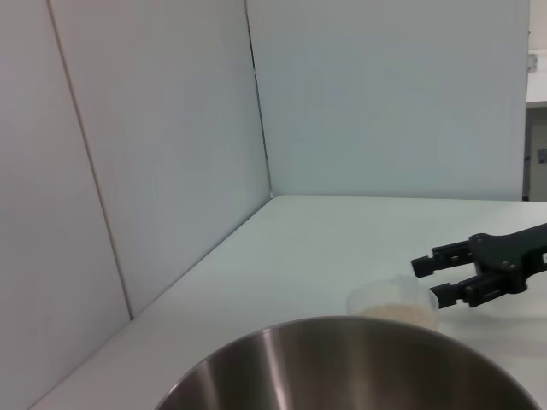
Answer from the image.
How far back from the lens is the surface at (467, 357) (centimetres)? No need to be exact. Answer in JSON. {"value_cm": 33}
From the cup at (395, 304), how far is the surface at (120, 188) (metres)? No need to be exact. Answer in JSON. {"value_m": 0.31}
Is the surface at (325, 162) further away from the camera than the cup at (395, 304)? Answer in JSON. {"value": true}
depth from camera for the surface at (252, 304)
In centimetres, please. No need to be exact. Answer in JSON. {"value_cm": 58}
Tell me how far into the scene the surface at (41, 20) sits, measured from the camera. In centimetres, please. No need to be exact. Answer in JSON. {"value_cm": 46}
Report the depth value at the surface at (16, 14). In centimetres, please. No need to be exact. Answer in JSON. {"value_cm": 43}
